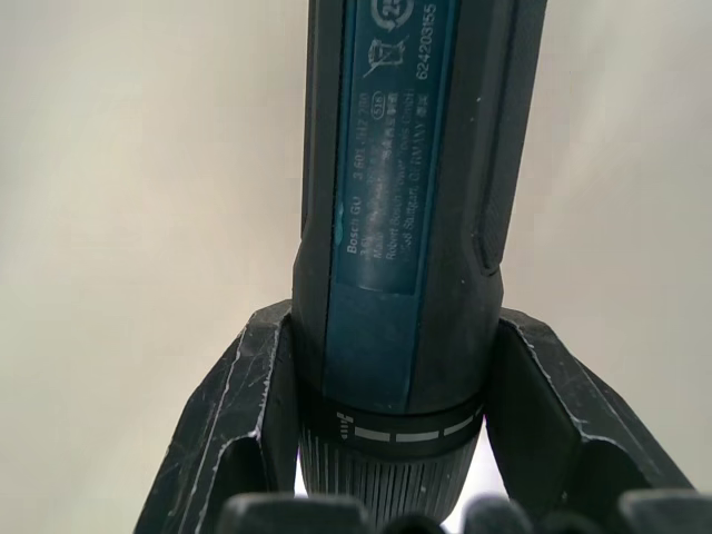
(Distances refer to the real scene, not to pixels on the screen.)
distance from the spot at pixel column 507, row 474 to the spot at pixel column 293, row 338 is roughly 0.045 m
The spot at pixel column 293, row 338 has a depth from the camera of 0.079 m.
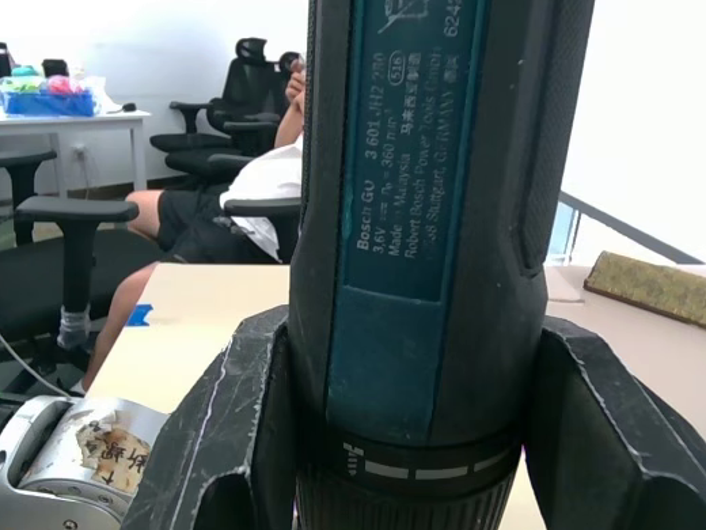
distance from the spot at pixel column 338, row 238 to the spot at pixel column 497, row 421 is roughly 0.034 m
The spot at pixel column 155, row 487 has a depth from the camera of 0.058 m.
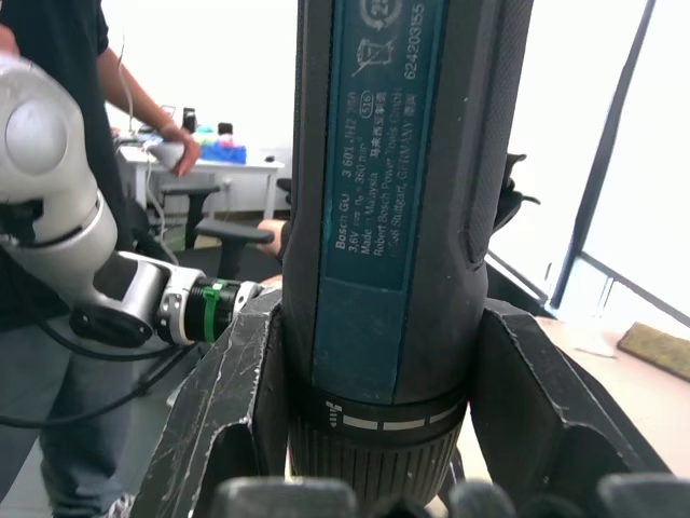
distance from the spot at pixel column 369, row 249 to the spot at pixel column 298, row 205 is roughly 0.014 m
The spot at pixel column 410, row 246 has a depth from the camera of 0.064 m.
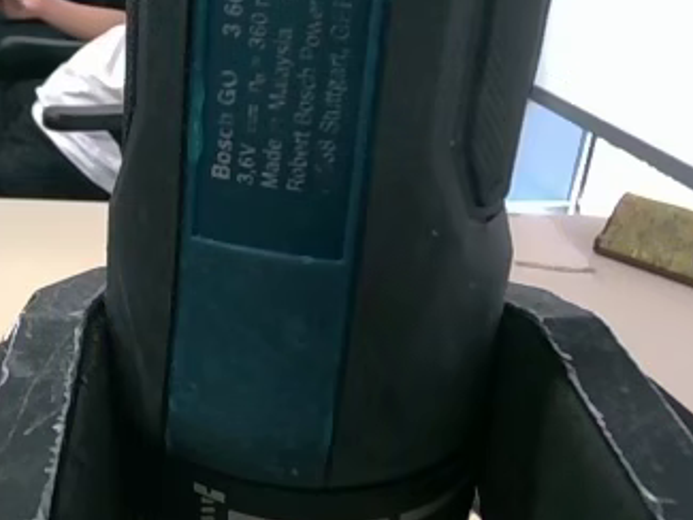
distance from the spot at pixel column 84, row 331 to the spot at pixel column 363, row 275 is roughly 0.027 m
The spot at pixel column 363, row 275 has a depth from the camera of 0.066 m.
